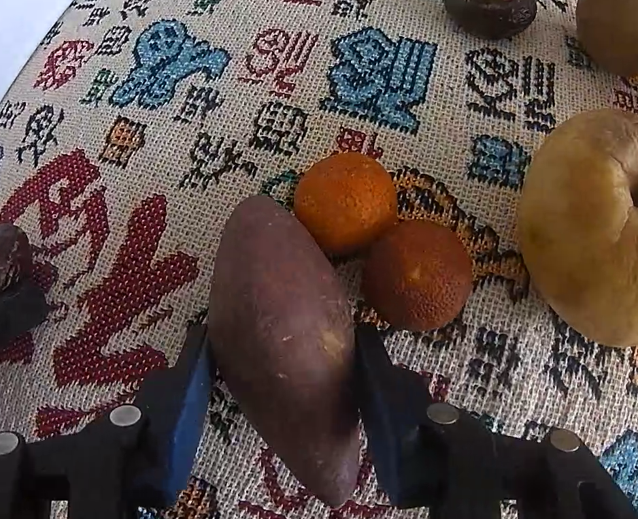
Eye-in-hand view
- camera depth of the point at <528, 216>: 4.2 inches
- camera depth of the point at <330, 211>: 4.7 inches
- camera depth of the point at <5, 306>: 4.7 inches
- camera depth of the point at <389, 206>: 4.6 inches
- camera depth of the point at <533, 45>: 5.9 inches
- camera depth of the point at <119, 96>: 6.7 inches
